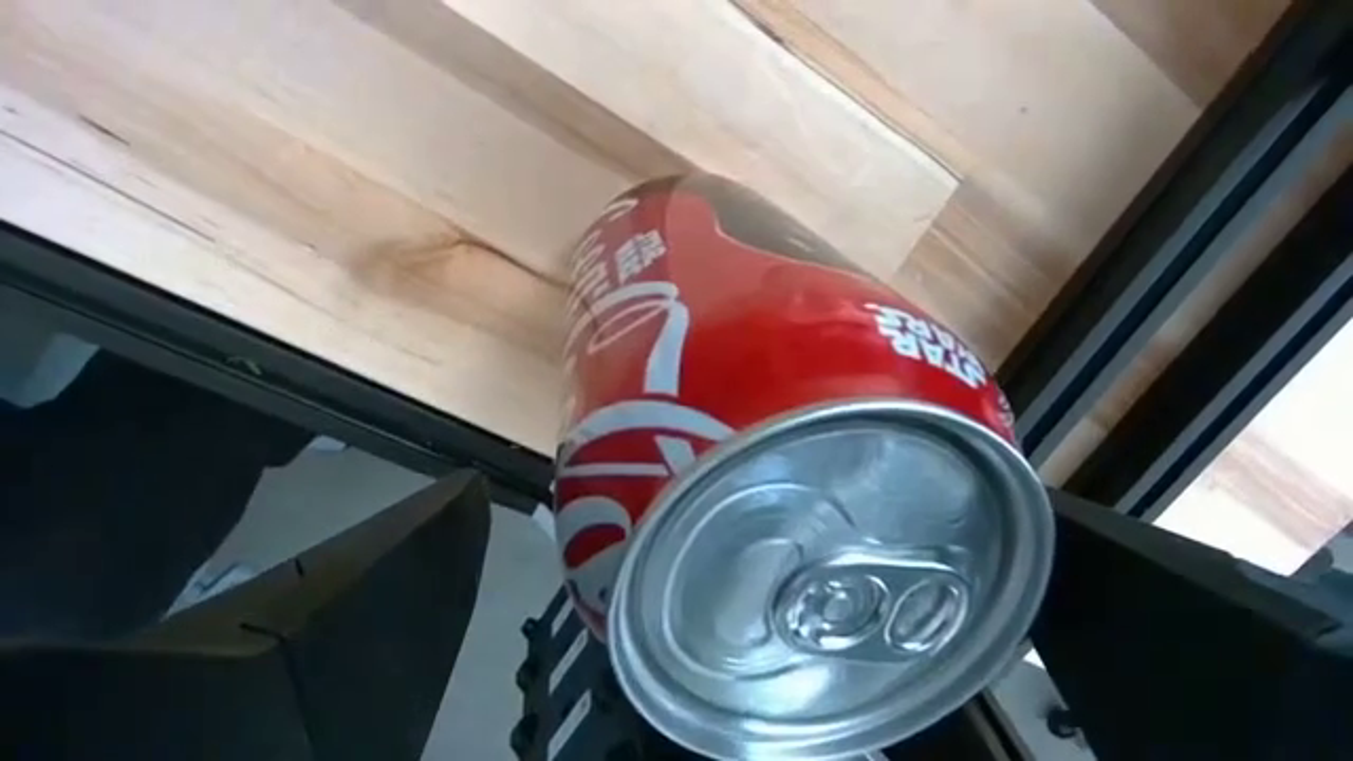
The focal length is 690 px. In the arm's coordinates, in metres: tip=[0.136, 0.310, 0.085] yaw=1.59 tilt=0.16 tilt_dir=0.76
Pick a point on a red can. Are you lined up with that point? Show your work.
Red can: at (783, 508)
Going straight down, the gripper lands at: (755, 496)
Gap right in the picture ~ -0.004 m
Gap up in the picture ~ 0.020 m
Picture right, in the arm's axes = (cos(yaw), sin(yaw)) = (cos(1.59), sin(1.59)) = (-0.019, 1.000)
Picture up, in the arm's axes = (-sin(yaw), cos(yaw)) = (-1.000, -0.019)
Move = gap right * picture right + gap up * picture up = -0.004 * (-0.019, 1.000) + 0.020 * (-1.000, -0.019) = (-0.020, -0.004) m
Goal = tip + move = (0.136, 0.310) + (-0.020, -0.004) = (0.116, 0.306) m
Distance to move = sqrt((-0.020)**2 + (-0.004)**2) = 0.02040 m
Lined up (within 0.02 m)? 0.02040 >= 0.02, so no
